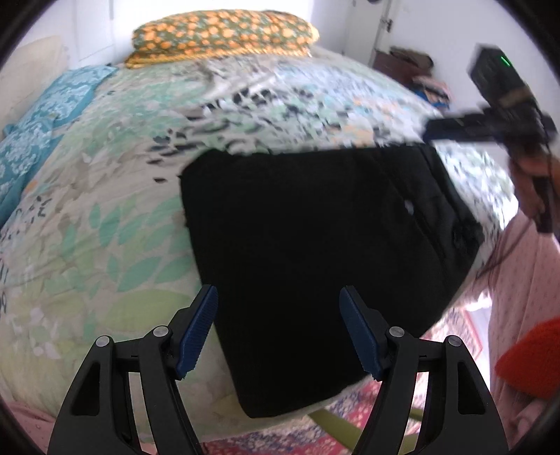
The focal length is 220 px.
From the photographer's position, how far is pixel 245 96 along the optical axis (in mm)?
448

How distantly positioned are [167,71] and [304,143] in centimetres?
80.4

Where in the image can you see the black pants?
(315,238)

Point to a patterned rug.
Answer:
(455, 329)

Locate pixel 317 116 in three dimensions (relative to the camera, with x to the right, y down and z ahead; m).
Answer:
(0.086, -0.247, 0.410)

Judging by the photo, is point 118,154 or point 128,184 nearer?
point 128,184

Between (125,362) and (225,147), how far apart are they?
322mm

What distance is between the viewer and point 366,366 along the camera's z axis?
0.066 metres

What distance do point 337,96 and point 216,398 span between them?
2.177 feet

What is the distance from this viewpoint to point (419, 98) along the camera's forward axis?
691mm

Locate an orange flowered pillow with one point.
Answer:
[224,31]

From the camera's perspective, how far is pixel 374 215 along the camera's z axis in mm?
185

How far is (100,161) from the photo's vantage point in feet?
0.951

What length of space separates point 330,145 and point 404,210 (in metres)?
0.202

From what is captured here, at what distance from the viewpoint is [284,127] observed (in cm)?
37.1

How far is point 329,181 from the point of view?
0.667 ft

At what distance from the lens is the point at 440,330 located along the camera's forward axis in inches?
22.13

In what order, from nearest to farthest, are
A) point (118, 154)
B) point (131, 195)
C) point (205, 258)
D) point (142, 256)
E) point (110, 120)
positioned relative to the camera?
point (205, 258) → point (142, 256) → point (131, 195) → point (118, 154) → point (110, 120)

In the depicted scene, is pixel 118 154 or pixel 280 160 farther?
pixel 118 154

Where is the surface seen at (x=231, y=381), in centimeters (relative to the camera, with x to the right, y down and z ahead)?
(-3.5, 11.5, 13.4)
